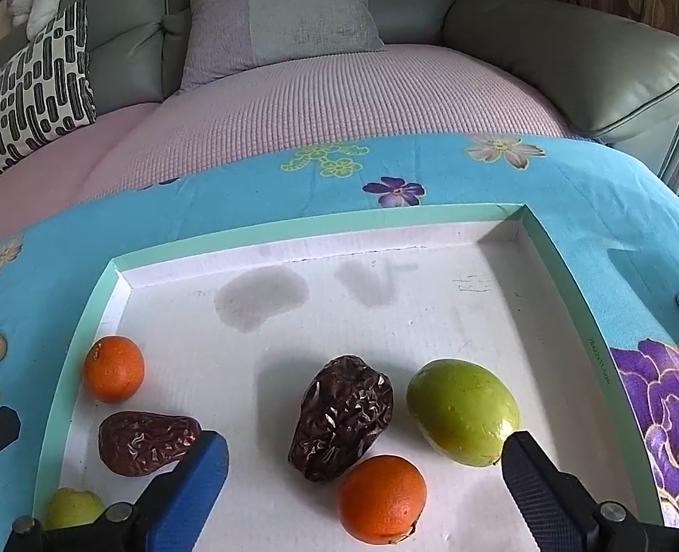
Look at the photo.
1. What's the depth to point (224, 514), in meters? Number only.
0.136
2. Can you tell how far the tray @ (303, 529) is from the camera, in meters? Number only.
0.129
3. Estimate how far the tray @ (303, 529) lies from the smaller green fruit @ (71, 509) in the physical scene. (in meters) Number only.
0.109
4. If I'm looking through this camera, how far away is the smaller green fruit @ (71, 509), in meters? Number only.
0.110
